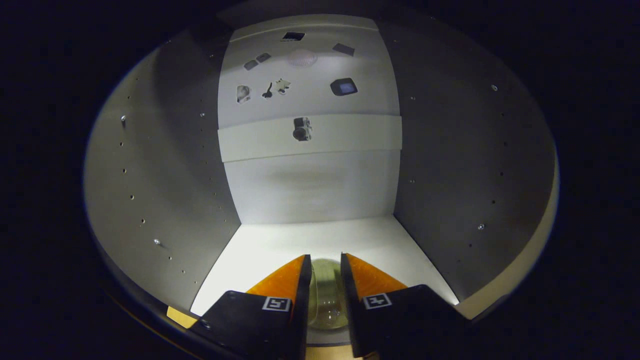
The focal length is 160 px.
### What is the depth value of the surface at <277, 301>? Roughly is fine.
Roughly 6 centimeters

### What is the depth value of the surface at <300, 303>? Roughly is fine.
Roughly 7 centimeters

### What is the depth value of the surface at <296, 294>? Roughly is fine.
Roughly 8 centimeters

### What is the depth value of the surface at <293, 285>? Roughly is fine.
Roughly 9 centimeters

